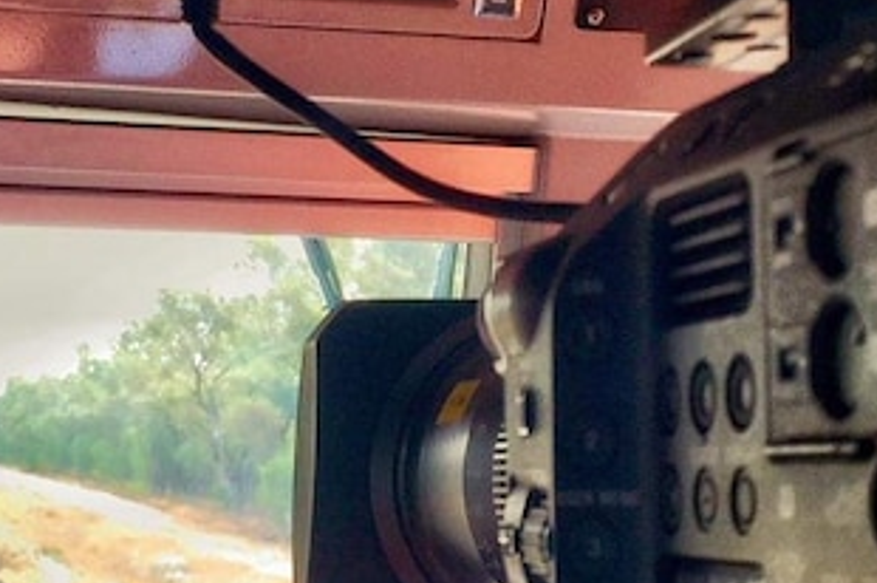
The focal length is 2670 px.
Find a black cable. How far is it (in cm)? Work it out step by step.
Pixel: (346, 131)
Opposite edges: (185, 21), (558, 224)
Span in the image = sqrt((558 - 185)^2 + (224 - 21)^2) = 425 px
True span ≈ 10.3 cm
Distance = focal length * true span / span in the image = 2670 * 10.3 / 425 = 64.7 cm
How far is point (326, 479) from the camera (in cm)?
81.5
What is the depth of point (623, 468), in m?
0.626
